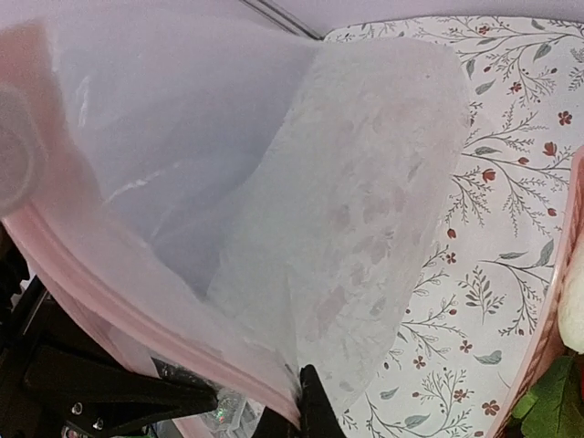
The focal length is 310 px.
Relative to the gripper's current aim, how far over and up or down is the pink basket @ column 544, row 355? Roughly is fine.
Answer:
right: 0.22 m; down: 0.10 m
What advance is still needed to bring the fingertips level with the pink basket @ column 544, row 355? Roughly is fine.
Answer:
0.06 m
